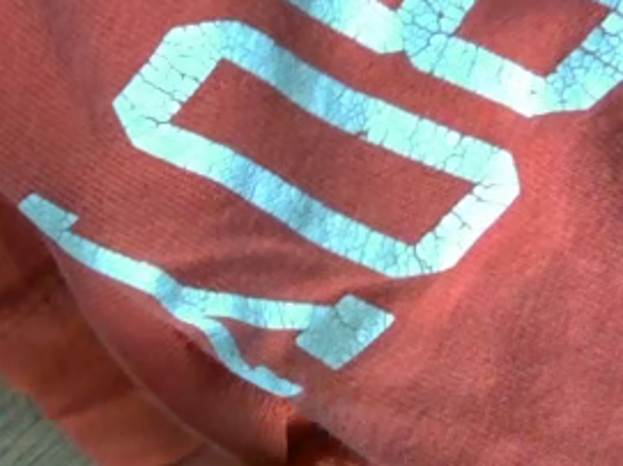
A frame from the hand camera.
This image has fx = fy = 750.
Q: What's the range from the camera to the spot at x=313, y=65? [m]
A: Approx. 0.074 m.
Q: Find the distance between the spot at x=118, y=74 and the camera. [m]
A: Approx. 0.076 m.
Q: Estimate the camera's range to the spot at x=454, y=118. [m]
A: Approx. 0.076 m.
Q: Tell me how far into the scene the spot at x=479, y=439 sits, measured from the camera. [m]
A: Approx. 0.086 m.
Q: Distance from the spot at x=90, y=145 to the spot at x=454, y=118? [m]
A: Approx. 0.038 m.
